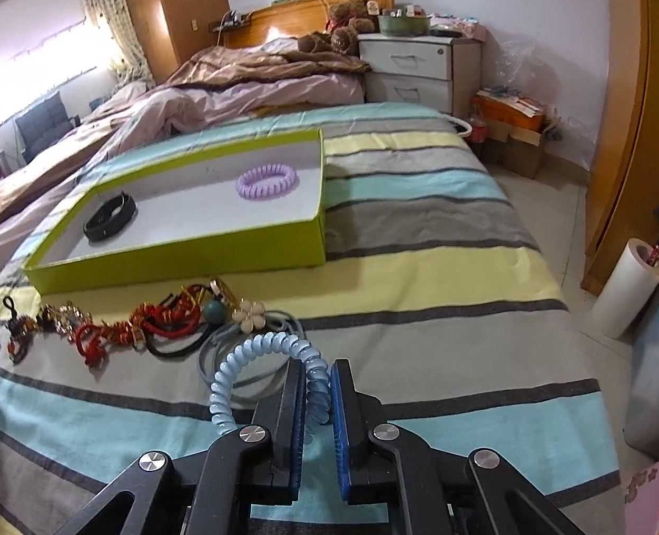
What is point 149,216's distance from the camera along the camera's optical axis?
0.894 feet

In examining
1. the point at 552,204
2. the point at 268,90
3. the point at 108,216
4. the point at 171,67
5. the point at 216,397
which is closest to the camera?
the point at 216,397

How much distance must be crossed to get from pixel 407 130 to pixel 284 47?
1640 mm

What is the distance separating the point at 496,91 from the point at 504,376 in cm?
149.0

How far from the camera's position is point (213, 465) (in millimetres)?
60

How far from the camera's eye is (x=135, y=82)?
81.44 inches

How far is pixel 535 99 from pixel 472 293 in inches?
59.14

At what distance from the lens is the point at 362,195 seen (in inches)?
9.60

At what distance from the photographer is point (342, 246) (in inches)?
8.11

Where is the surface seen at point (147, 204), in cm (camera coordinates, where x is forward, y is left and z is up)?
(29.2, 18.6, 6.8)

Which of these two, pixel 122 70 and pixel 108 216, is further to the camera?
pixel 122 70

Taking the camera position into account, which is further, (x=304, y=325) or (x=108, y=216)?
(x=108, y=216)

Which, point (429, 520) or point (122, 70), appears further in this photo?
point (122, 70)

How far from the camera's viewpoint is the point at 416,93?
1.100 m

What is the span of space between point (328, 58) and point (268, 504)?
4.830 ft

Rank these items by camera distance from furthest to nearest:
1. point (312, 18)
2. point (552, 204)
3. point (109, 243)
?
point (312, 18), point (552, 204), point (109, 243)

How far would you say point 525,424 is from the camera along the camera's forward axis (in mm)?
109

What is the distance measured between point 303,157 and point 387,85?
109.6cm

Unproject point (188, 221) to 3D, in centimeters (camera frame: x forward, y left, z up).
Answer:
(25.2, 11.8, 4.0)

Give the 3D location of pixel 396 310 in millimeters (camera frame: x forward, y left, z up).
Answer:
(164, -35, -22)

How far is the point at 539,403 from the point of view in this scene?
11.4cm

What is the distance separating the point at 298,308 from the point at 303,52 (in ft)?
4.624

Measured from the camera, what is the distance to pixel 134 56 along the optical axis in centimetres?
197.9
